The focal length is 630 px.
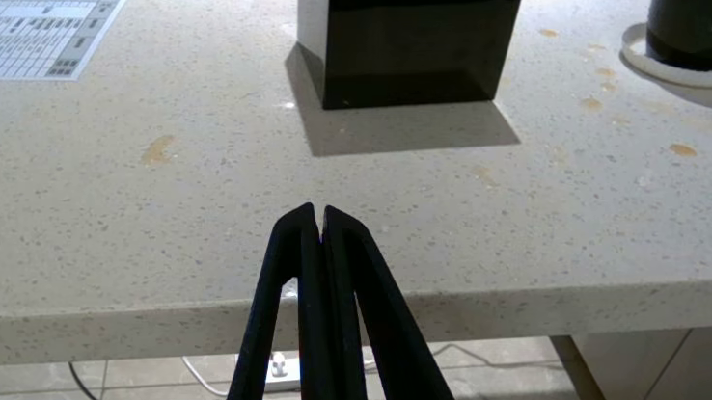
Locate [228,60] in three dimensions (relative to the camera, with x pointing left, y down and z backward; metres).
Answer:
(0.112, -0.123, -0.550)

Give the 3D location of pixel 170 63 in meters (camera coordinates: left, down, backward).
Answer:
(0.162, -0.120, -0.541)

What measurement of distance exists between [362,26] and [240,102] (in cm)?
11.0

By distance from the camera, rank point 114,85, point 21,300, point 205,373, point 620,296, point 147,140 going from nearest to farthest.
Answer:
point 21,300 → point 620,296 → point 147,140 → point 114,85 → point 205,373

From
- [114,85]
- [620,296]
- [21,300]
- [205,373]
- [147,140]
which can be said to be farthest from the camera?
[205,373]

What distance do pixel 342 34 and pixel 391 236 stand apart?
0.16 metres

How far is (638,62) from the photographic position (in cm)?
57.2

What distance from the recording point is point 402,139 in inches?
18.31

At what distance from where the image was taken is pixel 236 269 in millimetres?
344

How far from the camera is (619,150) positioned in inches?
18.49

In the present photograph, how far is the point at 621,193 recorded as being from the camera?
0.43 meters

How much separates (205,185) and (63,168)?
0.331ft

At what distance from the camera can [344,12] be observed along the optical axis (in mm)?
449

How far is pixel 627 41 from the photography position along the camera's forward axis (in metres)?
0.60

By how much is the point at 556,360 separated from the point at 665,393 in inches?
13.38

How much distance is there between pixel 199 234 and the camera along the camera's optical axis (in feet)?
1.20

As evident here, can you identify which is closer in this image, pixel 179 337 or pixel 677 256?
pixel 179 337

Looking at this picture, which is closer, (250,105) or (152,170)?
(152,170)

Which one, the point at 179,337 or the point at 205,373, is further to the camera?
the point at 205,373

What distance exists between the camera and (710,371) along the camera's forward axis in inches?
39.64

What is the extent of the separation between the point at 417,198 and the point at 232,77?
0.681 ft

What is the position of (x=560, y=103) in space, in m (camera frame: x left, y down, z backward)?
(-0.156, -0.074, -0.518)

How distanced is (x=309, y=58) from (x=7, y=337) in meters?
0.33
